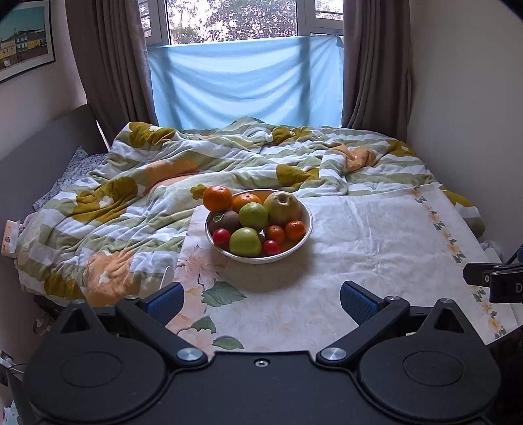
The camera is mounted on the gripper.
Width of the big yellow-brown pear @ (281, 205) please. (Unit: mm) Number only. 60
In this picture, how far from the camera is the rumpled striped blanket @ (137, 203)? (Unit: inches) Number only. 35.5
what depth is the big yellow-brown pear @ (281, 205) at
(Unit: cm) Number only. 42.8
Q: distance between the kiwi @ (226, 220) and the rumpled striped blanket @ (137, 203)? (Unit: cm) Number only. 65.9
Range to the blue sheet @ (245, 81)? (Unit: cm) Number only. 137.5
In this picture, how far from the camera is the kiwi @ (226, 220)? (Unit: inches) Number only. 16.7
